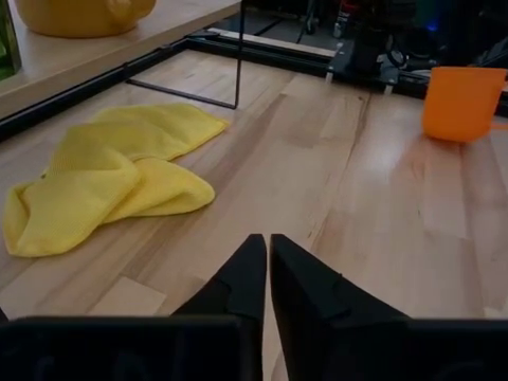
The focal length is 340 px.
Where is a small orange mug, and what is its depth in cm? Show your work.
Pixel: (466, 88)
Edges: (476, 138), (480, 68)
Span in pixels = sqrt((480 - 476)^2 + (138 - 68)^2) = 70 px
Physical span ≈ 9.5 cm
Distance from the camera = focal length * physical span / span in pixels = 340 * 9.5 / 70 = 46.1 cm
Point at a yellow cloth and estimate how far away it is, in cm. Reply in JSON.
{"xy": [111, 180], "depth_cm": 29.9}
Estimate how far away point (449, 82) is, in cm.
44.0
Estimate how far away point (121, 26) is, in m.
0.279
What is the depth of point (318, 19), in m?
3.678
